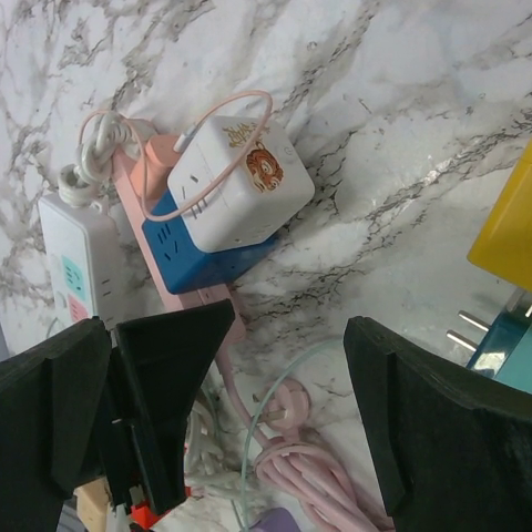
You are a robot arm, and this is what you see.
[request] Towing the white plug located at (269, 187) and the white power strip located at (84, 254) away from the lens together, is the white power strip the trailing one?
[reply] no
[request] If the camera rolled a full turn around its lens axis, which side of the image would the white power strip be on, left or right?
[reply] left
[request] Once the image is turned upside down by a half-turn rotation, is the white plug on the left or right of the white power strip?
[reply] left
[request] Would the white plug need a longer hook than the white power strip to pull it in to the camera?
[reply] no
